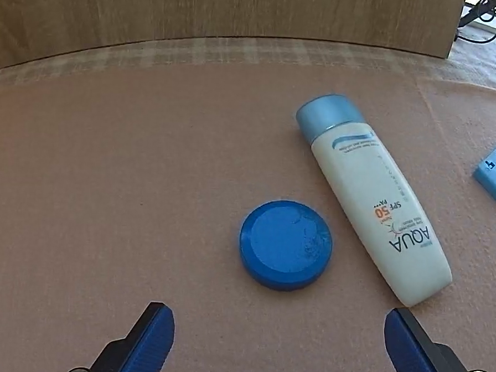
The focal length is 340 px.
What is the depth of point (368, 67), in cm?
30.4
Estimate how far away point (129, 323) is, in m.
0.161
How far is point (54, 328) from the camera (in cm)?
15.2
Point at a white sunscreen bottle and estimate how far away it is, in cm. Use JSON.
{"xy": [377, 199], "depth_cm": 18.6}
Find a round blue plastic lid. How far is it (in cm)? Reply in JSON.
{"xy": [284, 239], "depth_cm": 18.1}
